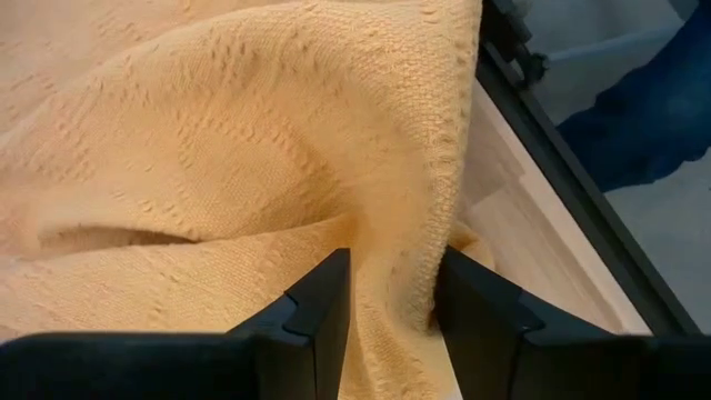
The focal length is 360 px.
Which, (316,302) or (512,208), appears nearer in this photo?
(316,302)

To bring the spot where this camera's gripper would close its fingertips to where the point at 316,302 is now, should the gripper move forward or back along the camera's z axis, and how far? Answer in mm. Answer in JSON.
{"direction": "back", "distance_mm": 39}

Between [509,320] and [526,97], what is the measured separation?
0.603 feet

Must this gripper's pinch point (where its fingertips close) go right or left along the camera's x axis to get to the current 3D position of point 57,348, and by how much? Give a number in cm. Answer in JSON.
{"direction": "left", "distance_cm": 4.0}

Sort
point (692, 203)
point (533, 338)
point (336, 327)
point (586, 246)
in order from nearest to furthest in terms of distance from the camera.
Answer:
point (533, 338)
point (336, 327)
point (586, 246)
point (692, 203)

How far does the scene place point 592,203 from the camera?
20.1 cm

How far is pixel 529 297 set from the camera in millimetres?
73

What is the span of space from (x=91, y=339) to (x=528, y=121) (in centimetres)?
22.3

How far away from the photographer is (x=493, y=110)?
0.695 ft

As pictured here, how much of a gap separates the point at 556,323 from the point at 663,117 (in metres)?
0.579

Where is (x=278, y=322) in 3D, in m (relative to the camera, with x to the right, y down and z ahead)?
(-0.014, 0.021, 0.062)

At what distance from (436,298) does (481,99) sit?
15.4cm

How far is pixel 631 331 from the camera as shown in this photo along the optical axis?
19.3cm

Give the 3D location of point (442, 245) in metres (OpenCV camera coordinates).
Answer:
(0.024, 0.012, 0.104)

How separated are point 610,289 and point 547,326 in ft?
0.572

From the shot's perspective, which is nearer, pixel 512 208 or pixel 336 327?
pixel 336 327

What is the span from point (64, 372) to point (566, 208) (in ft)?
0.734

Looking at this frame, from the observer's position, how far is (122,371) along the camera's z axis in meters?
0.036

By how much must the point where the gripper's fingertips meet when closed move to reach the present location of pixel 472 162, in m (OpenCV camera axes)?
(0.057, -0.043, 0.102)

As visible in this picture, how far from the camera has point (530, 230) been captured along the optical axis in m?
0.205

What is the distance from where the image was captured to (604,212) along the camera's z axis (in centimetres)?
20.0

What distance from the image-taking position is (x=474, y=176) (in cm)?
21.1

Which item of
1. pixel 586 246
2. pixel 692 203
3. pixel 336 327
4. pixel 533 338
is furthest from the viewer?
pixel 692 203

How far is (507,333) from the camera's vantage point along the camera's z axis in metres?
0.063

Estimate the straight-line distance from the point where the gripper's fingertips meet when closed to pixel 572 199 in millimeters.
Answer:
147

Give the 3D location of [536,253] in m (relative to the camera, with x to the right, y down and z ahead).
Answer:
(0.101, 0.029, 0.203)

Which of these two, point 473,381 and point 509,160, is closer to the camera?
point 473,381
